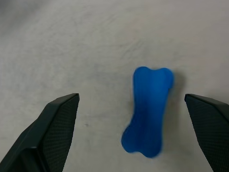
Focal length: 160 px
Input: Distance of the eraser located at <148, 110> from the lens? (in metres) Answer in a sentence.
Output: Measured from the camera, the eraser located at <148, 110> is 0.126 m away.
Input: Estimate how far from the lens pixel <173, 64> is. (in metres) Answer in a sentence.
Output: The z-distance from the camera to pixel <173, 64> is 0.141 m.
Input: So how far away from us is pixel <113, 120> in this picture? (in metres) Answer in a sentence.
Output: Looking through the camera, pixel <113, 120> is about 0.143 m away.
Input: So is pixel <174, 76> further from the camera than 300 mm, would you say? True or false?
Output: false
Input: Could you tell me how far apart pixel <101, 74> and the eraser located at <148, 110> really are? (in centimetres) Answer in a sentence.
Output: In the real scene, pixel <101, 74> and the eraser located at <148, 110> are separated by 6.1 cm, point to point.
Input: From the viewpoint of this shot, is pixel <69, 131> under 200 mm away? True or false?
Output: true
